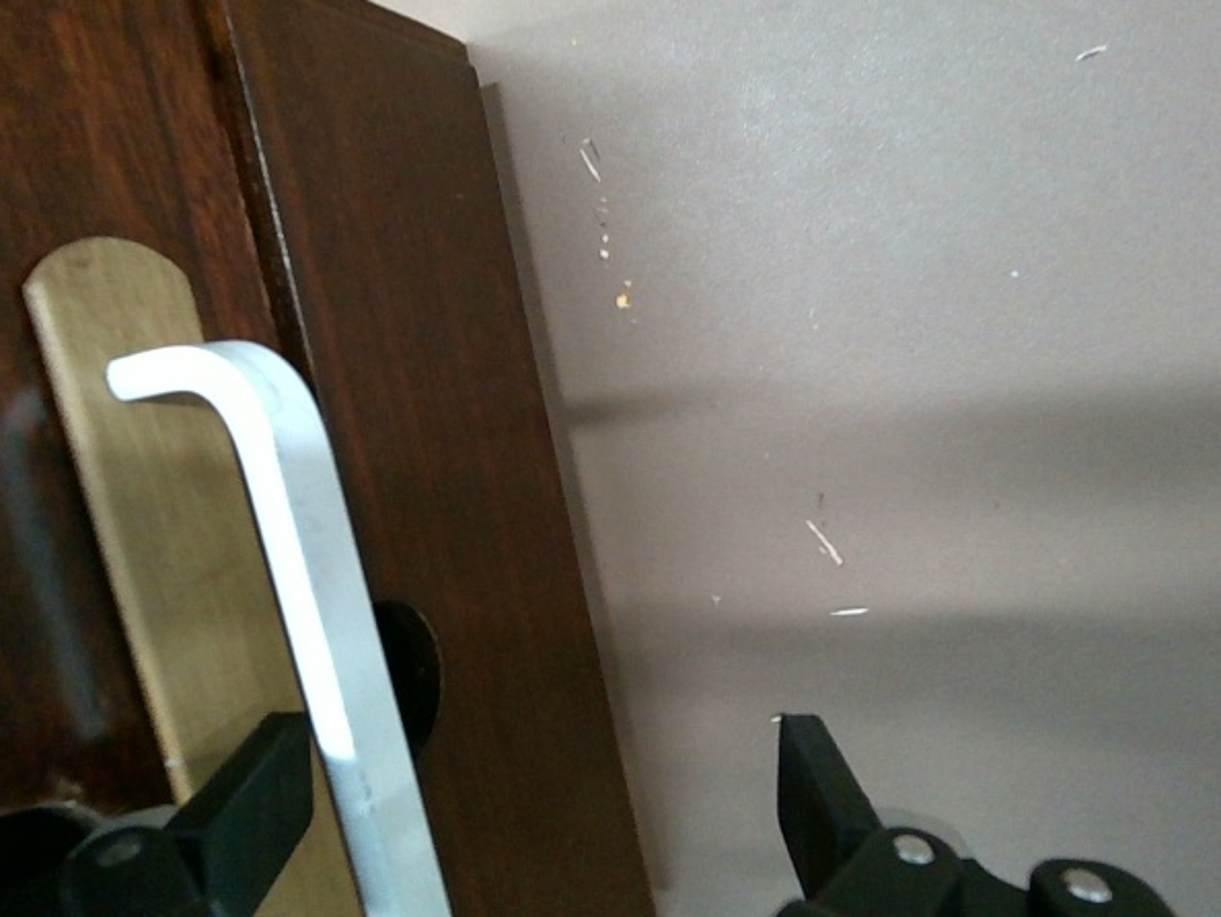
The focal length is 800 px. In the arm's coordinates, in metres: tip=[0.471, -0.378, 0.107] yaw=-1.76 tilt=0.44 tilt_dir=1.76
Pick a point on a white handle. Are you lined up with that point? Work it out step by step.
White handle: at (264, 401)
Spot straight below the gripper: (703, 539)
Gap right in the picture: about -0.027 m
Gap up in the picture: about 0.075 m
Picture right, in the arm's axes = (cos(yaw), sin(yaw)) = (cos(-1.76), sin(-1.76)) = (-0.188, -0.982)
Picture up, in the arm's axes = (-sin(yaw), cos(yaw)) = (0.982, -0.188)
Move = gap right * picture right + gap up * picture up = -0.027 * (-0.188, -0.982) + 0.075 * (0.982, -0.188) = (0.079, 0.012) m
Target = tip + move = (0.471, -0.378) + (0.079, 0.012) = (0.550, -0.366) m
Length of the move = sqrt(0.079^2 + 0.012^2) = 0.080 m
Lined up (within 0.02 m)? 0.080 >= 0.02, so no
